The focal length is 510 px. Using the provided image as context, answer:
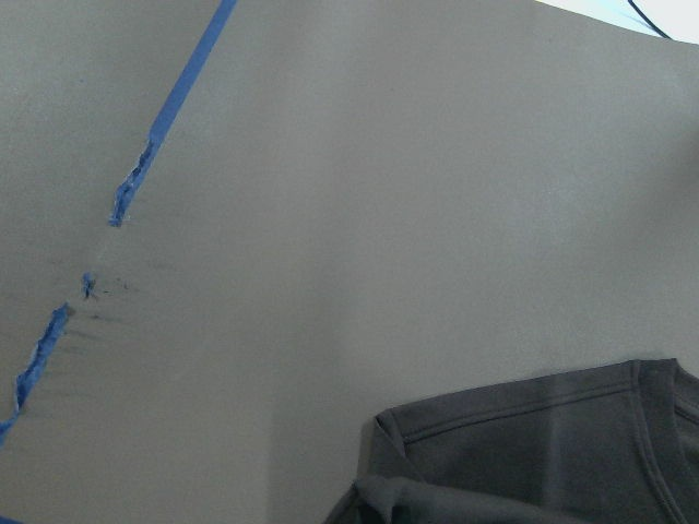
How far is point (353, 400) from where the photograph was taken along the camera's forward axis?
0.822 feet

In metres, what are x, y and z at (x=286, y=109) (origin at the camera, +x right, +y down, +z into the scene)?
(-0.039, -0.095, 0.310)

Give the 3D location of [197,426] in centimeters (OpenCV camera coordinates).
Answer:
(-7.2, 7.6, 23.9)

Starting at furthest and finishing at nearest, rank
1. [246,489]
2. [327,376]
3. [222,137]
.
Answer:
1. [222,137]
2. [327,376]
3. [246,489]

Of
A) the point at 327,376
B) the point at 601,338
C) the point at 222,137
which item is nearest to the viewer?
the point at 327,376

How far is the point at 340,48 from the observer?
0.33 m

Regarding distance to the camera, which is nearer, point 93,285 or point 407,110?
point 93,285

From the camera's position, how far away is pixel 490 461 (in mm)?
245

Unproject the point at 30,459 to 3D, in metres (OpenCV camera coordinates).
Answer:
(-0.143, 0.087, 0.226)

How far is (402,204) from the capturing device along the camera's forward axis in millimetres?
294

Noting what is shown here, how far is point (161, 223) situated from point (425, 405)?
0.17 meters

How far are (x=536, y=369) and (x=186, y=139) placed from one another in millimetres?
233

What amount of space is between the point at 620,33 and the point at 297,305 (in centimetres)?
30.8

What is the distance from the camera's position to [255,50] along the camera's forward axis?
32.5cm

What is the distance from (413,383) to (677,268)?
17.5 cm

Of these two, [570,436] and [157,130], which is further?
[157,130]

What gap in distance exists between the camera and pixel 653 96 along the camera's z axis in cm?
34.5

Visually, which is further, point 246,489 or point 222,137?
point 222,137

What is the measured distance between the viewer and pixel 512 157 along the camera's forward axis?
1.031 ft

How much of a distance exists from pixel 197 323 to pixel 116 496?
0.08m

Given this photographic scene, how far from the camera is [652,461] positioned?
0.25 meters

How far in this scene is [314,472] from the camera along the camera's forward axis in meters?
0.24

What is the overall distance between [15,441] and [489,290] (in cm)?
24.3
